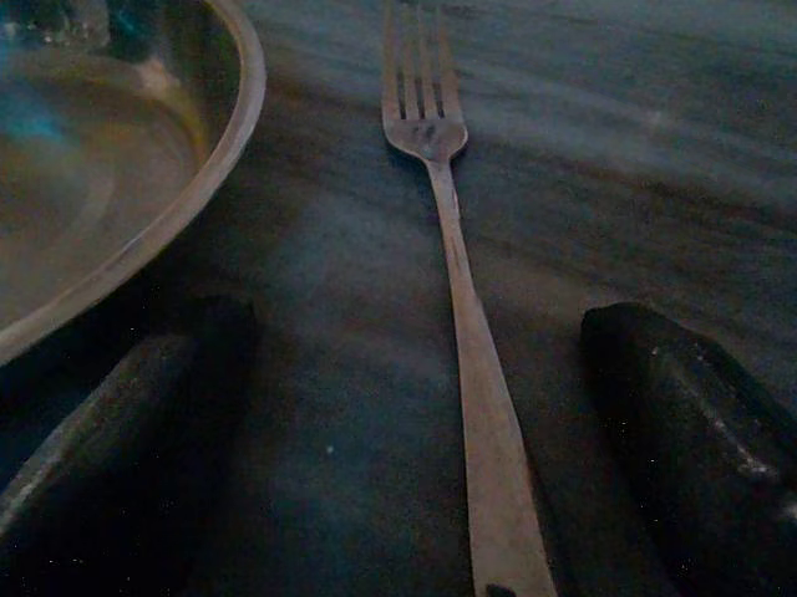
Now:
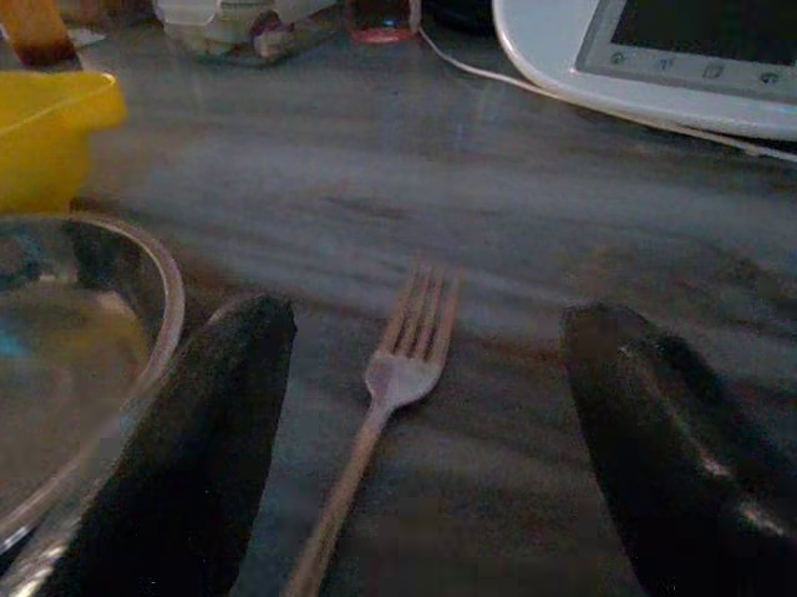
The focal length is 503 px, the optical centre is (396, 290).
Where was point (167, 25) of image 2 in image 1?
out of view
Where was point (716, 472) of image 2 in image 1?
on the gripper
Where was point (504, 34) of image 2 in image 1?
out of view
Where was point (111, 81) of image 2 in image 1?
out of view
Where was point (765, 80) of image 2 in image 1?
out of view
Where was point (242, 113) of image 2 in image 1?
out of view
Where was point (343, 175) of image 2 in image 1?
out of view
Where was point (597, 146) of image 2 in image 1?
out of view
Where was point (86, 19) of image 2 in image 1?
out of view
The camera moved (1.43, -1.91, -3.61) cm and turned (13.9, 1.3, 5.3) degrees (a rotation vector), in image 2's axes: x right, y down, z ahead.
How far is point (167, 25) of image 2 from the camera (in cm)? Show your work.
Match in image 1: out of view, so can't triangulate
Estimated depth ≈ 40.5 cm
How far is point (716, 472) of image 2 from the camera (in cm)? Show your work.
Match in image 1: it moves with the camera, so can't triangulate
Estimated depth ≈ 6.0 cm
